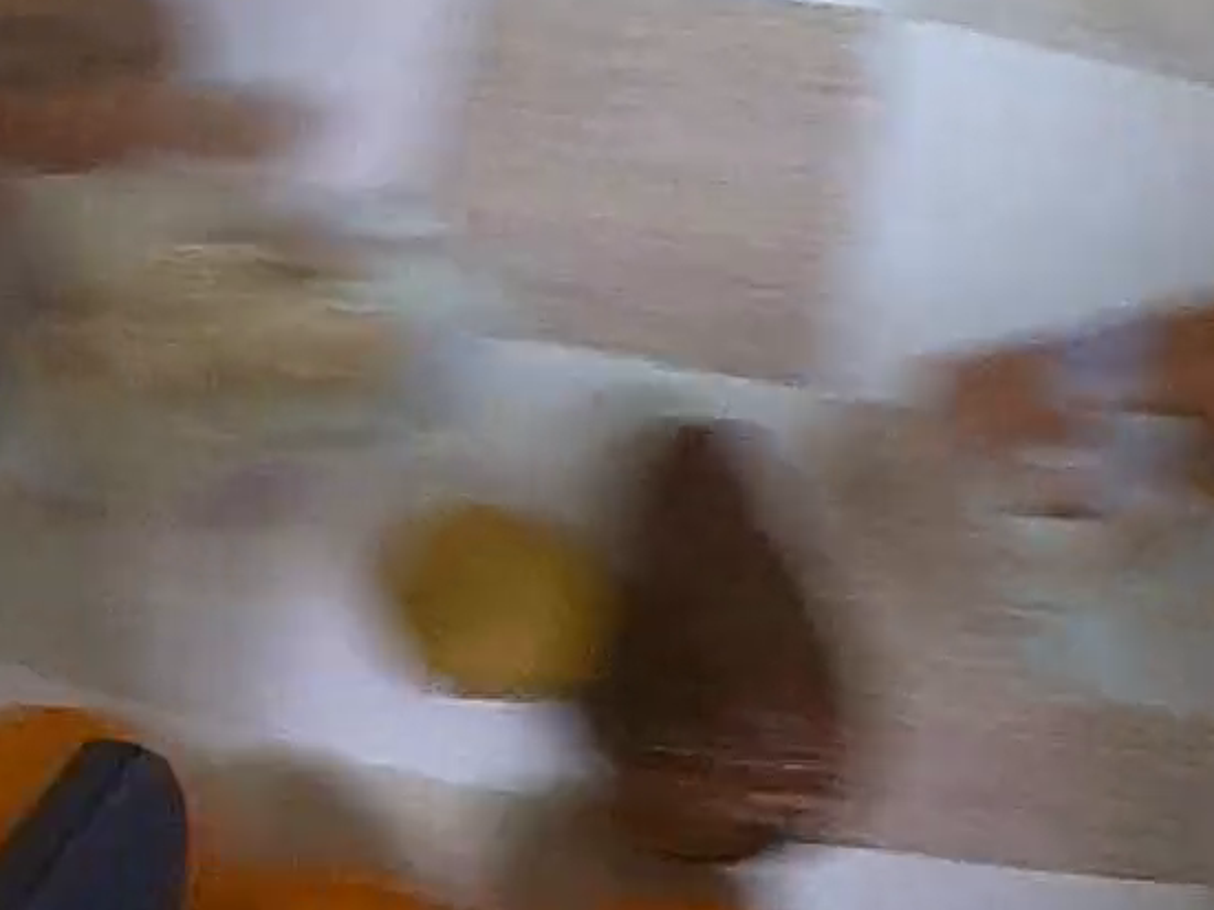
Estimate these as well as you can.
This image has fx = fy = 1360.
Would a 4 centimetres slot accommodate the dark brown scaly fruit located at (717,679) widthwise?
yes
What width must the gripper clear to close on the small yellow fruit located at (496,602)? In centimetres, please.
about 2.7 centimetres
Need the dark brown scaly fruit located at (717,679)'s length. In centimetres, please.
about 5.2 centimetres
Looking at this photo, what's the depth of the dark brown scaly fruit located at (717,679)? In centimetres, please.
about 14.6 centimetres
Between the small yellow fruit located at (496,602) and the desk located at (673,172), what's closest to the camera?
the small yellow fruit
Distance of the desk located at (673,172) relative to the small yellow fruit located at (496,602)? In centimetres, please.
about 7.2 centimetres
